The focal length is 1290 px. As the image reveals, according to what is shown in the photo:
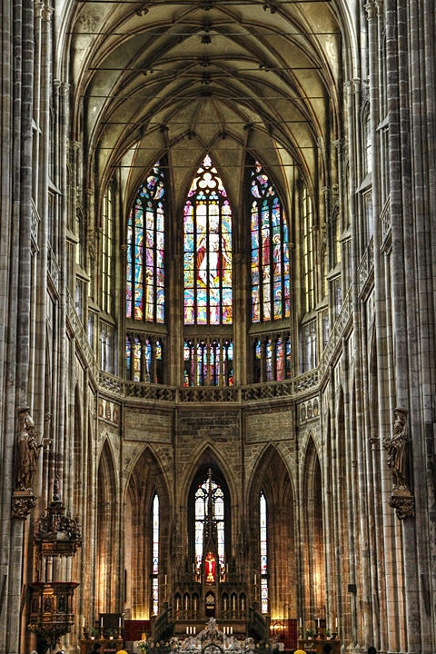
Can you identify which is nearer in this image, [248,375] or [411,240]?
[411,240]

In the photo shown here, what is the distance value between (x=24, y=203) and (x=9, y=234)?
5.44 feet

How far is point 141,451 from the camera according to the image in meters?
52.7

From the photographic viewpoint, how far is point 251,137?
2166 inches

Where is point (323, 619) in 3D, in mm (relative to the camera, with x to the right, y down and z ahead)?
(3955, 10915, 48422)

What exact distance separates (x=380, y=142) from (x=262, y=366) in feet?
73.2

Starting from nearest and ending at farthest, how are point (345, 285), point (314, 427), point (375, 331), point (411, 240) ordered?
point (411, 240)
point (375, 331)
point (345, 285)
point (314, 427)

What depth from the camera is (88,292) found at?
4745cm

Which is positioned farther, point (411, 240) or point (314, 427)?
point (314, 427)

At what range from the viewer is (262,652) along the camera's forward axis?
38.9 m

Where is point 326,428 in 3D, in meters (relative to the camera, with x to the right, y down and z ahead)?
(4.02, 3.75, 47.87)

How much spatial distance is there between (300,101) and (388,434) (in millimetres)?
21952

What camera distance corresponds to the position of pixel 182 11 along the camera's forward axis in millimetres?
46299

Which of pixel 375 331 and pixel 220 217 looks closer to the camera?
pixel 375 331

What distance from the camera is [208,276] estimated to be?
185 ft

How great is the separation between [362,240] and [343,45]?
747 cm

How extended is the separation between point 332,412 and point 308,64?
42.4 ft

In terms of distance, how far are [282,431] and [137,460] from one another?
19.7ft

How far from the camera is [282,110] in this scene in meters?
51.6

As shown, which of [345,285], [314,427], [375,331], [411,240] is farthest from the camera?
[314,427]

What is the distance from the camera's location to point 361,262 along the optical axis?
38.2 m

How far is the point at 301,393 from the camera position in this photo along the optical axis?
51530 mm

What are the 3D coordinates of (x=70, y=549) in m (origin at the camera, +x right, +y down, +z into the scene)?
(-3.46, 5.22, 30.26)
